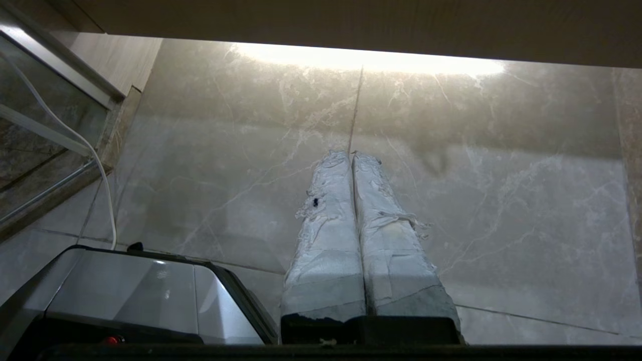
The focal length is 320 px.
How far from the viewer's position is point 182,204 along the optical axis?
694 mm

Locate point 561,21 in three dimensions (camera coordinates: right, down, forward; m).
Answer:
(0.336, -0.224, 0.447)

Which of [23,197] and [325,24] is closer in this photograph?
[325,24]

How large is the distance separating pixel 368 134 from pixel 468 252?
0.307 metres

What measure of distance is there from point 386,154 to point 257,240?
1.051 feet

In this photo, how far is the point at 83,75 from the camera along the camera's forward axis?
67.4cm

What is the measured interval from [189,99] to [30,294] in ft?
1.614

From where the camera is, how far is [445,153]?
665mm

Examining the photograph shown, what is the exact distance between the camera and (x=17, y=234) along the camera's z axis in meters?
0.721

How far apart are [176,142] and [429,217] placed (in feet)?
1.898

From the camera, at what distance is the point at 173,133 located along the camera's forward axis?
75.1 centimetres

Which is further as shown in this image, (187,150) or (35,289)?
(187,150)

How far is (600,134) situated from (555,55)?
272 millimetres

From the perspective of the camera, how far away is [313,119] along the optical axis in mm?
715

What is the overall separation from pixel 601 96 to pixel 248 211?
77.7 cm

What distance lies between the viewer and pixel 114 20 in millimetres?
585

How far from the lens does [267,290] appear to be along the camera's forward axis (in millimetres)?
622

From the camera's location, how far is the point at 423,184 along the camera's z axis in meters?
0.651

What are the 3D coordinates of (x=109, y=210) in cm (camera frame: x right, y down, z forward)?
(-47.3, 6.6, 71.5)

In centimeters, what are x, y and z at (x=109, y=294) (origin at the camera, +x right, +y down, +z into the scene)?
(-27.9, 14.8, 42.1)
